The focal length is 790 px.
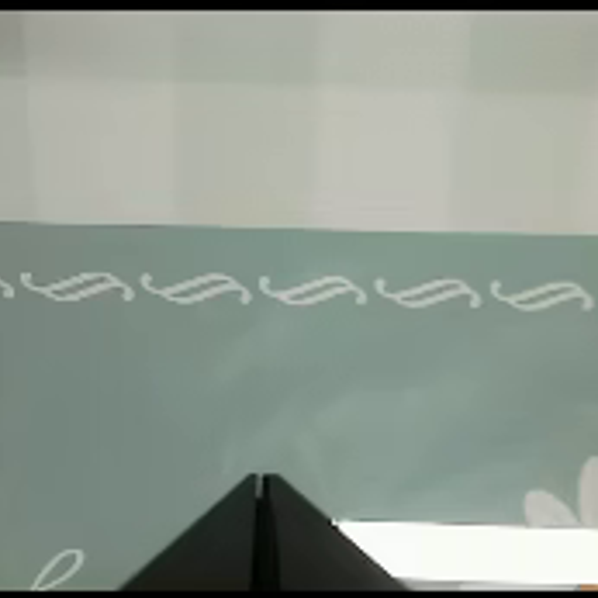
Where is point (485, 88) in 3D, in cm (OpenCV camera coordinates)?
(5.5, -6.3, 24.5)

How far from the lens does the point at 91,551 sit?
28.1cm

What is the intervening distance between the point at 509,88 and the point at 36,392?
0.18 meters

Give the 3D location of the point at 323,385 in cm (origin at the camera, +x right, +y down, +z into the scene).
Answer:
(0.8, 2.9, 26.6)

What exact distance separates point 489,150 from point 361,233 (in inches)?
1.81

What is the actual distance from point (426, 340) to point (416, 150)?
62 mm

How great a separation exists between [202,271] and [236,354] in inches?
1.21

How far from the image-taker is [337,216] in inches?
9.85

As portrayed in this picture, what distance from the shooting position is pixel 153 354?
259 millimetres

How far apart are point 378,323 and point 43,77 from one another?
127 millimetres

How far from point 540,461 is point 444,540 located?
4.5cm

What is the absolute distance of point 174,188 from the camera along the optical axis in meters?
0.24

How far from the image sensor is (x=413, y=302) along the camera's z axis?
260mm

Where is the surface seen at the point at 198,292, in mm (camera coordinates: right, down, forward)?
(-32, -2, 253)

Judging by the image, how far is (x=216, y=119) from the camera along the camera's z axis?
23.9 centimetres

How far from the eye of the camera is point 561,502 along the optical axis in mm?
286

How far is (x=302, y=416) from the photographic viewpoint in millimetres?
270

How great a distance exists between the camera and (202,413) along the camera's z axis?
26.8 centimetres
